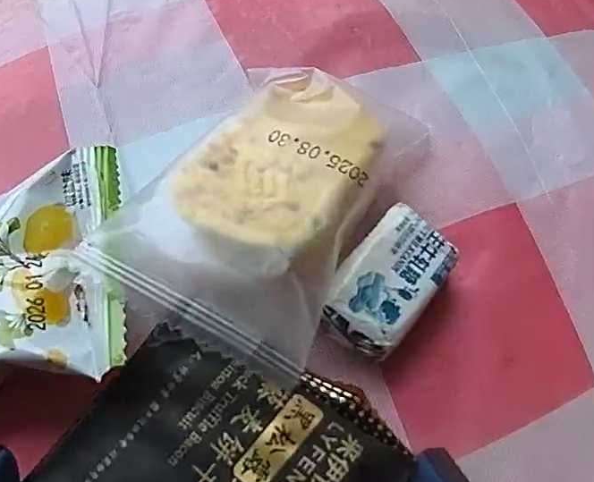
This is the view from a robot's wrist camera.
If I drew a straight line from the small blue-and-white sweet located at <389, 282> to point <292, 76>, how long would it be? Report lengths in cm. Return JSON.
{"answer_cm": 5.8}
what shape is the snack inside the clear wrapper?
It's a chunky block with rounded corners.
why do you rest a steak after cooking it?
Resting lets the juices settle so less runs out when you cut it.
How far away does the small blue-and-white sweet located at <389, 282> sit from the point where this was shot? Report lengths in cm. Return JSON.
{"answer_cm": 12.2}
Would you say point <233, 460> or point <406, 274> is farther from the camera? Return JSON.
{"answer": "point <406, 274>"}
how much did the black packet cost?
Can't tell, there's no price visible in the photo.
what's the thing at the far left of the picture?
white and green snack packet with yellow fruit printed on it
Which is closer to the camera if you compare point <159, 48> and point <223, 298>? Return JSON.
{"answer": "point <223, 298>"}
